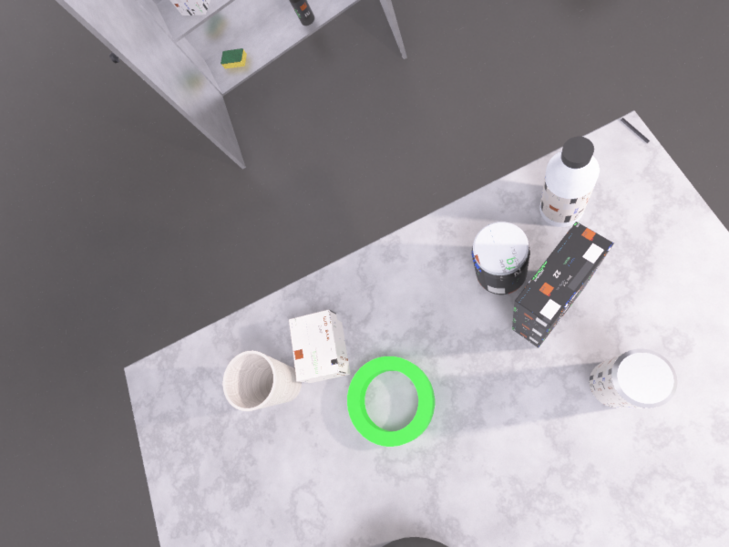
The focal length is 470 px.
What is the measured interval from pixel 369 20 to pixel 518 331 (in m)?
1.621

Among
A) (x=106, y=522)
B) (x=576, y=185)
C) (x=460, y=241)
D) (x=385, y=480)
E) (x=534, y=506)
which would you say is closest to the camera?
(x=576, y=185)

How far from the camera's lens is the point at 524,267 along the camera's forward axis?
0.527 metres

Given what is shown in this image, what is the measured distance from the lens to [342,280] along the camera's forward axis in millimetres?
679

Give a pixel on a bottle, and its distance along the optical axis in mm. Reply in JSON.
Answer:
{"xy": [569, 182], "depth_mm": 506}

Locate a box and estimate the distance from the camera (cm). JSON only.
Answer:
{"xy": [559, 283], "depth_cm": 42.6}

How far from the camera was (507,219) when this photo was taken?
63.5 cm

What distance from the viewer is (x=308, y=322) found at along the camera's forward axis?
0.624 metres

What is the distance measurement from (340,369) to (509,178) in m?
0.346

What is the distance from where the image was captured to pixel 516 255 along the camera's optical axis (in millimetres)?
513

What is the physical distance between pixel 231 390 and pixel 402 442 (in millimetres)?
220

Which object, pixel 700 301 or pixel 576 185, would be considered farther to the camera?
pixel 700 301

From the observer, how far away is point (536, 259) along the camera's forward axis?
24.03 inches

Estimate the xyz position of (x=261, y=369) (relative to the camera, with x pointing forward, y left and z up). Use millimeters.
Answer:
(636, 140, -130)

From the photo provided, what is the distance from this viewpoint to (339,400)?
2.079 feet

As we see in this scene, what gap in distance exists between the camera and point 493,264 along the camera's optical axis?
1.697 ft

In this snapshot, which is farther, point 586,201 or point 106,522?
point 106,522

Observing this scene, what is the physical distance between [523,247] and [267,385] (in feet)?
1.271

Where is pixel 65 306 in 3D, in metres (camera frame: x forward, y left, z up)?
(1.853, 1.177, -0.131)

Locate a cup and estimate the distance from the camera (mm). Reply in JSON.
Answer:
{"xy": [257, 382], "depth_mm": 637}
